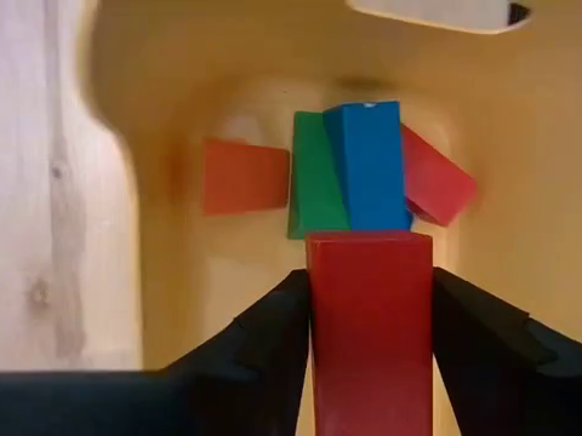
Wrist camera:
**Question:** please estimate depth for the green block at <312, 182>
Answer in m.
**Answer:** 0.192 meters

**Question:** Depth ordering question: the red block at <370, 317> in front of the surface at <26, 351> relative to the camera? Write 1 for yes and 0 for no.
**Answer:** 1

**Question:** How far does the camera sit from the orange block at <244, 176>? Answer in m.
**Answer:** 0.187 meters

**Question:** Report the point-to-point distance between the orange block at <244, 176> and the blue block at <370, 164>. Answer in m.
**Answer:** 0.059 meters

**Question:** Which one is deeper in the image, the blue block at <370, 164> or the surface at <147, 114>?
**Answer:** the blue block at <370, 164>

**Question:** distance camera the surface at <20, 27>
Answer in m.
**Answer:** 0.171 meters

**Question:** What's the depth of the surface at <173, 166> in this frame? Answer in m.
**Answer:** 0.182 meters

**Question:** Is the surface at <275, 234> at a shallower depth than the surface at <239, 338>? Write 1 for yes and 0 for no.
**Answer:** 0

